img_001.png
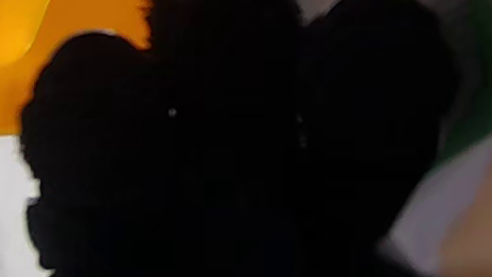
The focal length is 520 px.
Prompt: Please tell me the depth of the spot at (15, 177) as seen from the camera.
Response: 0.258 m.

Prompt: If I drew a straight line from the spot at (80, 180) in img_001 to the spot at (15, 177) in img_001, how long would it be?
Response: 0.184 m.

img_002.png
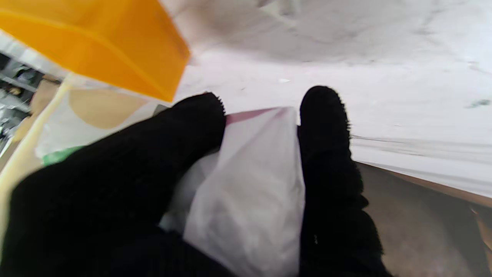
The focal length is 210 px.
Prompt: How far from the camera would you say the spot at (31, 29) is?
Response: 0.216 m.

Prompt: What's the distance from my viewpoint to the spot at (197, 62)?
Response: 0.254 m.

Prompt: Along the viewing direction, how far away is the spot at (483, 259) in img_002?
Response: 0.333 m.

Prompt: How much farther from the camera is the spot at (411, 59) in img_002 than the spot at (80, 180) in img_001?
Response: 0.047 m.

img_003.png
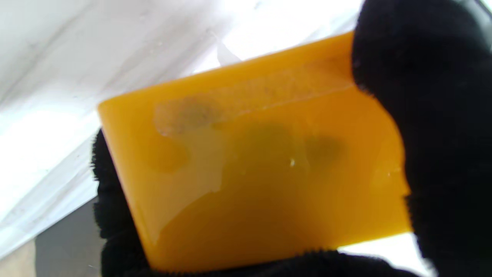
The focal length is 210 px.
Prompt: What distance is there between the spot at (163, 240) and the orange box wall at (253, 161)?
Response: 0.038 m.

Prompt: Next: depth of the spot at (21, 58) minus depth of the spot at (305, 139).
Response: 0.051 m.

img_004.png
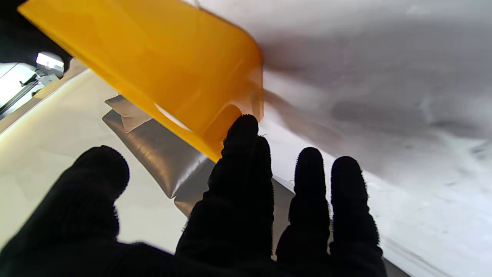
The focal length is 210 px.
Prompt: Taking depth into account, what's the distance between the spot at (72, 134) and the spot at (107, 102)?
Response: 0.146 m.

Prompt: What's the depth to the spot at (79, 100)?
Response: 0.726 m.

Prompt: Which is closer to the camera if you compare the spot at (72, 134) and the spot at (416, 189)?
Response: The spot at (416, 189).

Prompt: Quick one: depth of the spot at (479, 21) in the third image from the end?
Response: 0.100 m.

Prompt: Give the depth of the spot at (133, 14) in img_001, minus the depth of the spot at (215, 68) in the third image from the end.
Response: -0.037 m.

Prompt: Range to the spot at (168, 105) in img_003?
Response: 0.066 m.

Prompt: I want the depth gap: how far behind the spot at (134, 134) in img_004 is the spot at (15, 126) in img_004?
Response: 0.108 m.

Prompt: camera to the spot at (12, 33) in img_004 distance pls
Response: 0.166 m.

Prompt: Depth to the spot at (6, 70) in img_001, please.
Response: 0.214 m.

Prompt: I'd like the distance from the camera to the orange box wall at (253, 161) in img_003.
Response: 0.067 m.

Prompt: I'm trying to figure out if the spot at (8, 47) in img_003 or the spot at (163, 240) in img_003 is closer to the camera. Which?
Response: The spot at (163, 240) in img_003.

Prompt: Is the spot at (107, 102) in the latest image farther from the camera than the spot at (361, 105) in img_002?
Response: Yes.

